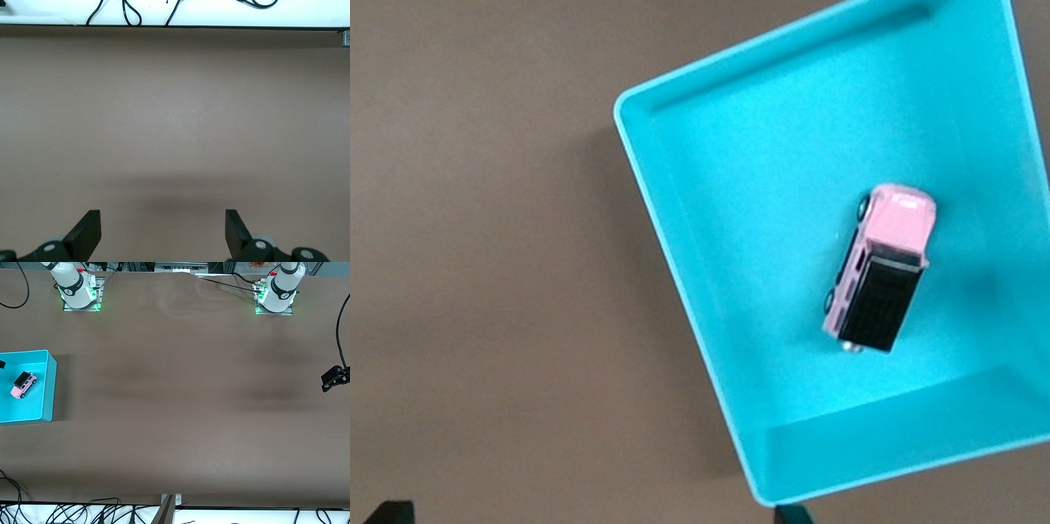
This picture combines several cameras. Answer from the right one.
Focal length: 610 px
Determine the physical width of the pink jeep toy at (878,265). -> 5.8 cm
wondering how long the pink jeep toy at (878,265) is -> 13.0 cm
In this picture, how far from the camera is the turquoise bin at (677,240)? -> 46.5 cm
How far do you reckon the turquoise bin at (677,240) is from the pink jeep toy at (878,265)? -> 14.8 cm
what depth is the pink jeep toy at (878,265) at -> 44.7 cm
